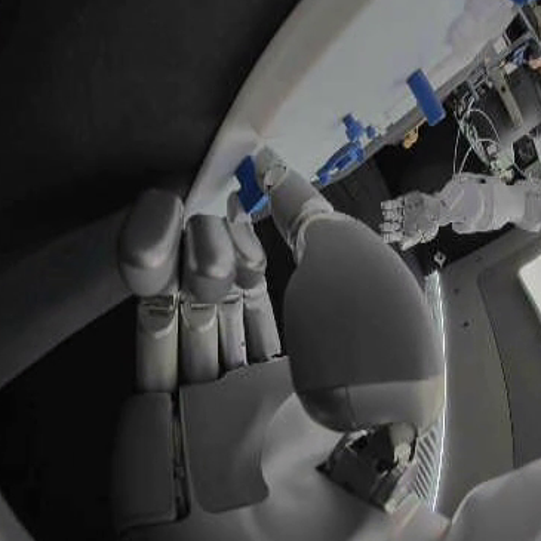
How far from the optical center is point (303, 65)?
0.189 feet

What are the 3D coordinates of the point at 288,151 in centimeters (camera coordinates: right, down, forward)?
(1.4, -7.5, 14.5)

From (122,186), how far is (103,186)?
1.1cm

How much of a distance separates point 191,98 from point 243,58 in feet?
0.082

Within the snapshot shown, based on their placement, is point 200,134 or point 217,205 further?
point 217,205

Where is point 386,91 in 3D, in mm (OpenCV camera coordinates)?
(89, -109, 112)

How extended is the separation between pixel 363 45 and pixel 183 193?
0.124 meters

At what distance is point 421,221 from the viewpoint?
36.8cm

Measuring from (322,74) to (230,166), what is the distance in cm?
7.4

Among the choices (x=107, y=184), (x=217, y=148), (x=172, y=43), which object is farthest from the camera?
(x=217, y=148)

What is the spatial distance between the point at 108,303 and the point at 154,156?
19.2 centimetres

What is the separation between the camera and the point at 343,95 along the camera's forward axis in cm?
8.7

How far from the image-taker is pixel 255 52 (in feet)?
0.202

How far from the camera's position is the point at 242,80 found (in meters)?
0.072

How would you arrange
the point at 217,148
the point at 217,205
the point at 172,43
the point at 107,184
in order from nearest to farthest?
the point at 172,43, the point at 107,184, the point at 217,148, the point at 217,205

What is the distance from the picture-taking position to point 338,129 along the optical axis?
5.34 inches

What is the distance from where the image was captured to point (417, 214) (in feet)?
1.232

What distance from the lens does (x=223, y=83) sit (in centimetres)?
6.8

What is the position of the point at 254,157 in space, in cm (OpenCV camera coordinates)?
(-1.1, -5.9, 12.3)

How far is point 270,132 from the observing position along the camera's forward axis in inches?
3.25

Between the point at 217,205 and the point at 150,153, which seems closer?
the point at 150,153

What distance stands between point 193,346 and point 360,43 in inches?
5.06

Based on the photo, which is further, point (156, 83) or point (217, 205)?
point (217, 205)
